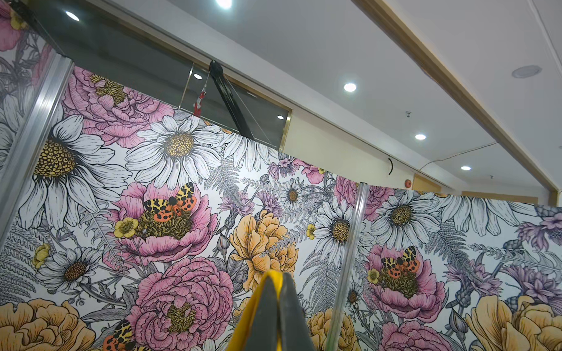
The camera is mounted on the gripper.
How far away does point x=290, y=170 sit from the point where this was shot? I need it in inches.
36 in
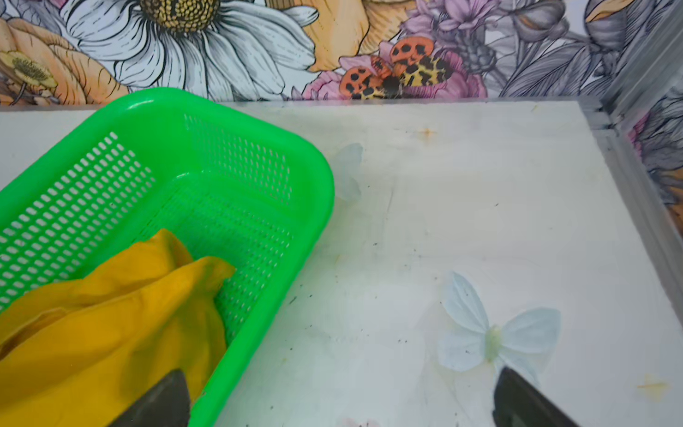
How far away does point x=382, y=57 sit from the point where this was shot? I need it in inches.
16 in
